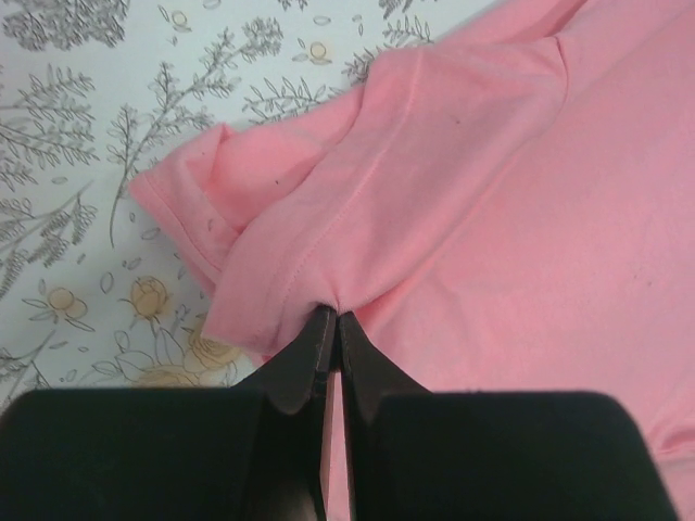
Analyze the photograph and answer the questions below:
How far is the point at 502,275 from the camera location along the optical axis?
0.25m

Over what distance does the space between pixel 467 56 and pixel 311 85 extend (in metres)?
0.08

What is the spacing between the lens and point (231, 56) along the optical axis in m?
0.20

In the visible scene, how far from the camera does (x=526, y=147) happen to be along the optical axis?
9.56 inches

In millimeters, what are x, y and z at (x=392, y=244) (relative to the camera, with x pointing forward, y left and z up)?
(194, -24, 9)

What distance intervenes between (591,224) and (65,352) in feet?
0.97

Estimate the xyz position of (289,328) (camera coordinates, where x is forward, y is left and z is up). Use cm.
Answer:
(15.7, 1.8, -2.3)

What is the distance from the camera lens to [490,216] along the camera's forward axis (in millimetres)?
243

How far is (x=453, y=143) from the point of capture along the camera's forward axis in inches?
8.50

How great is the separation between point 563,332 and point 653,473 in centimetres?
26.1

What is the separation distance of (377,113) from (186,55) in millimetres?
93

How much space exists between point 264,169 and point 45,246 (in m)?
0.10

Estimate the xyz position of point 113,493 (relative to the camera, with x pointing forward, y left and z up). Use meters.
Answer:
(0.029, 0.016, -0.016)

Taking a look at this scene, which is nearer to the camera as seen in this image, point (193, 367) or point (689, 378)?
point (193, 367)

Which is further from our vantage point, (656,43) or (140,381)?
(656,43)

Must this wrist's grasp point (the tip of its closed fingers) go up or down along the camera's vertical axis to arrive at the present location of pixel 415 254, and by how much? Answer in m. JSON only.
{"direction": "up", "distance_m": 0.023}

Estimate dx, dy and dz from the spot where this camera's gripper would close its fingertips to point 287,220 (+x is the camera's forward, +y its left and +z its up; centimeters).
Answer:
(3.3, 2.1, 3.7)

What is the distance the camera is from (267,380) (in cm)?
8.3

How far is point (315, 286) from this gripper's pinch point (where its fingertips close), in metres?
0.02

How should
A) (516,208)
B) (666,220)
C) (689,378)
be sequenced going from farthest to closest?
(689,378) > (666,220) > (516,208)

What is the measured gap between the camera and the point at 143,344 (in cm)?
20.7

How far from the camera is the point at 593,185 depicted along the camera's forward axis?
254 mm

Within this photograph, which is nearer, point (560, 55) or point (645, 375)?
point (560, 55)

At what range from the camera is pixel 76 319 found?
199 mm

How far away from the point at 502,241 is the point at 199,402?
0.784 ft

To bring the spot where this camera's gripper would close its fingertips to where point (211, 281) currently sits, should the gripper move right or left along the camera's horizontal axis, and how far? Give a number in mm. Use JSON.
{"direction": "left", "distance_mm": 57}

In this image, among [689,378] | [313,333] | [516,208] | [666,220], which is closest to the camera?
[313,333]
